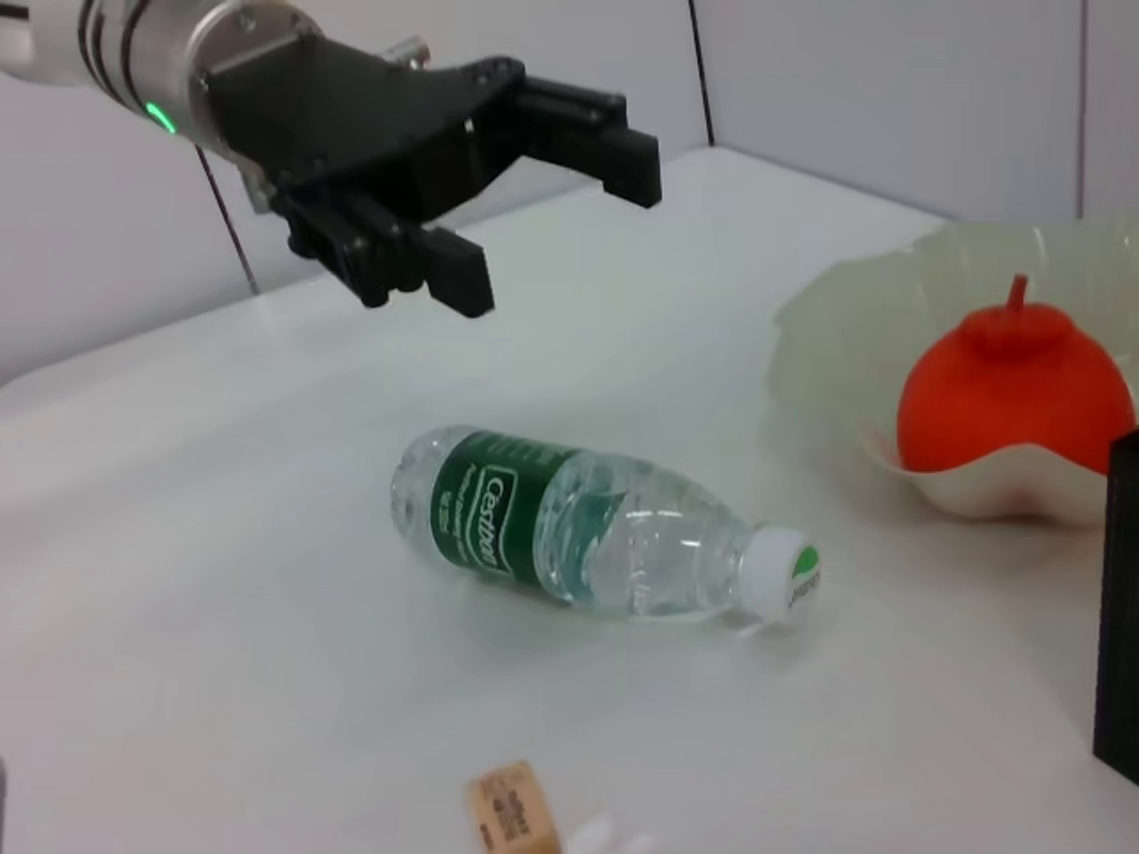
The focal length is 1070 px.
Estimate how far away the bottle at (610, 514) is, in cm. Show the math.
Actual span ≈ 5.9 cm
Edges: (581, 607), (629, 458)
Span in the image = √((629 − 581)² + (607 − 458)²) = 157 px
Depth = focal length × actual span ÷ span in the image = 1070 × 5.9 ÷ 157 = 40.2 cm
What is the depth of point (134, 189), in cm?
78.1
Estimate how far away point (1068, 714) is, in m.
0.337
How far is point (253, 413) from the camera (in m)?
0.647
